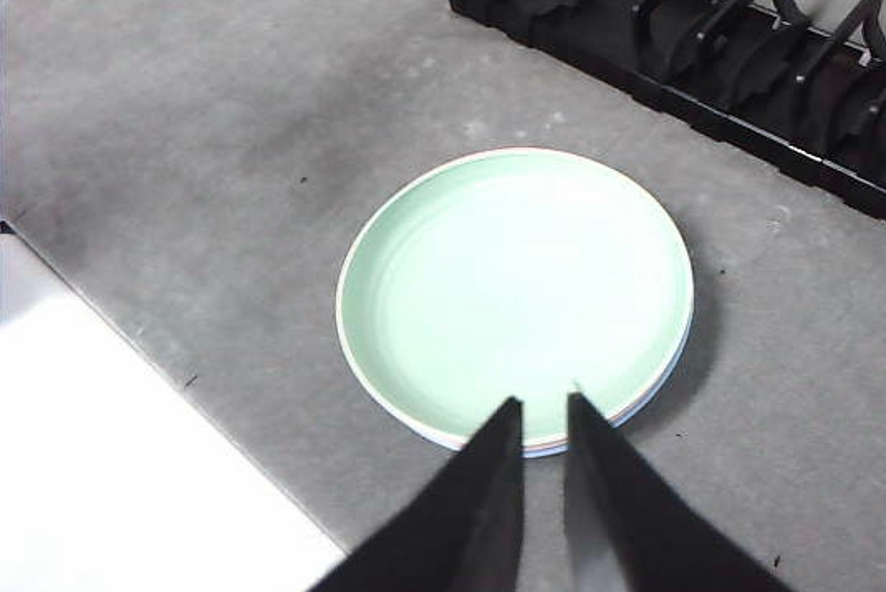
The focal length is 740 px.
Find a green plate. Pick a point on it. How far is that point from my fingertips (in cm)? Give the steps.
Where the fingertips would meet: at (547, 420), depth ≈ 12.3 cm
Green plate: at (522, 272), depth ≈ 46.2 cm
Forward = object depth - fingertip depth = 46.2 - 12.3 = 33.9 cm
Right of the fingertips ≈ -1.3 cm
Down from the fingertips ≈ -1.0 cm
Distance = √(forward² + right² + down²) = √(33.9² + (-1.3)² + (-1.0)²) = 33.9 cm
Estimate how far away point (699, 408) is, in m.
0.410
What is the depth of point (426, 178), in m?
0.475
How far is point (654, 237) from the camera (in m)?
0.450
